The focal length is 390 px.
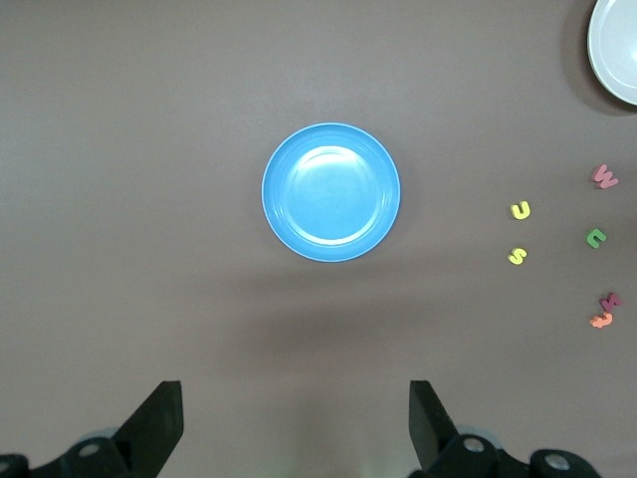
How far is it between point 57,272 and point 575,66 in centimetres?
83.0

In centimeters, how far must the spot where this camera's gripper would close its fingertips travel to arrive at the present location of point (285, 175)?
43.2

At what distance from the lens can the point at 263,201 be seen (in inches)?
21.76

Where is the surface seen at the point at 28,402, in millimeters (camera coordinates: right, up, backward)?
(-492, -267, -642)

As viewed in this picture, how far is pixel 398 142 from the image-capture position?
559mm

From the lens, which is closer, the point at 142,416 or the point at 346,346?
the point at 142,416

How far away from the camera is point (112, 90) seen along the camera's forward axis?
0.554 m

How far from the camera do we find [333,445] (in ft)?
2.113

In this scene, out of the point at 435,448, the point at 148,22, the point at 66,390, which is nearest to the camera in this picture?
the point at 435,448

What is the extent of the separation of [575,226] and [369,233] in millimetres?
312

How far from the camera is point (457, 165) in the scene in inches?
22.16

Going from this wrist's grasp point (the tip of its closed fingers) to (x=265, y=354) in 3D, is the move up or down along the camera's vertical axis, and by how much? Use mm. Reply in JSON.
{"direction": "down", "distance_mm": 115}

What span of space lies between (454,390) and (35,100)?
0.779 metres

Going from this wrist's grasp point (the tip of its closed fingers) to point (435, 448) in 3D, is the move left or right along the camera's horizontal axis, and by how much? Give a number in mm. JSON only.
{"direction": "right", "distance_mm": 45}

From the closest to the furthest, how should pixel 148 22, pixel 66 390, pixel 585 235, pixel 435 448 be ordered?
pixel 435 448
pixel 148 22
pixel 585 235
pixel 66 390

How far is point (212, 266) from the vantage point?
59.6 cm

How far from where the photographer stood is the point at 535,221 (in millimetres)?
574

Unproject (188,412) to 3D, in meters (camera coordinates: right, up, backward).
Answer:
(-0.222, -0.282, -0.640)

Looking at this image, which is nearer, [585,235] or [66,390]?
[585,235]

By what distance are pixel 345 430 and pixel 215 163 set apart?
0.477 metres

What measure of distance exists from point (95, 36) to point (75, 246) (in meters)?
0.309

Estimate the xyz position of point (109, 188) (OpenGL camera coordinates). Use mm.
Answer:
(-320, 83, -579)

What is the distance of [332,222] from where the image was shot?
0.575 metres

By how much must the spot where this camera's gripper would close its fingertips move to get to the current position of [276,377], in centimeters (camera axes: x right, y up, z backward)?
(-6.3, -15.6, -46.1)

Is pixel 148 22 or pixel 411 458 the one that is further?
pixel 411 458

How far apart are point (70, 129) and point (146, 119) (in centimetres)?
11.7

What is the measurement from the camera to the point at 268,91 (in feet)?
1.805
